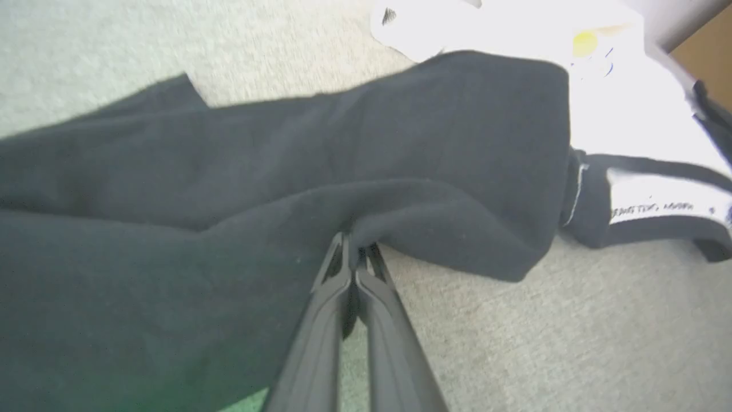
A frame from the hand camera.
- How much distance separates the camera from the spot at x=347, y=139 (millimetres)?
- Roughly 122 mm.
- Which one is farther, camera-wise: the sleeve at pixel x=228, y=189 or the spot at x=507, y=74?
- The spot at x=507, y=74 is the more distant one.
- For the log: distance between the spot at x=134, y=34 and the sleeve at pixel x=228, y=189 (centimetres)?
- It comes to 15.7 cm.
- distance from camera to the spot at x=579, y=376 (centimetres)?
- Estimated at 13.3 cm.
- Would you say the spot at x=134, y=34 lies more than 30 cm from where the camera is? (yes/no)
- no
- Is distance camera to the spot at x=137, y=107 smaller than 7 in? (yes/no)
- yes
